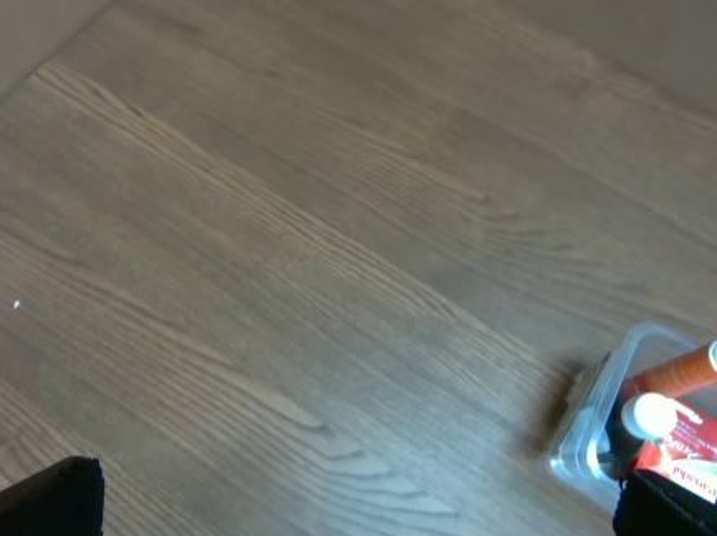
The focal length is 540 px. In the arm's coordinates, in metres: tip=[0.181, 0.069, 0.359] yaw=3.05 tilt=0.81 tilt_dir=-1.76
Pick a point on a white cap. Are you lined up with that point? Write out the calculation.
White cap: at (648, 412)
Going straight down, the gripper lands at: (309, 494)
Gap right in the picture: about 0.230 m
Gap up in the picture: about 0.055 m
Picture right, in the arm's axes = (cos(yaw), sin(yaw)) = (cos(3.05), sin(3.05)) = (-0.996, 0.091)
Picture up, in the arm's axes = (-sin(yaw), cos(yaw)) = (-0.091, -0.996)
Move = gap right * picture right + gap up * picture up = 0.230 * (-0.996, 0.091) + 0.055 * (-0.091, -0.996) = (-0.234, -0.034) m
Target = tip + move = (0.181, 0.069) + (-0.234, -0.034) = (-0.053, 0.035) m
Distance to move = sqrt((-0.234)^2 + (-0.034)^2) = 0.236 m
Lined up (within 0.02 m)? 0.236 >= 0.02, so no
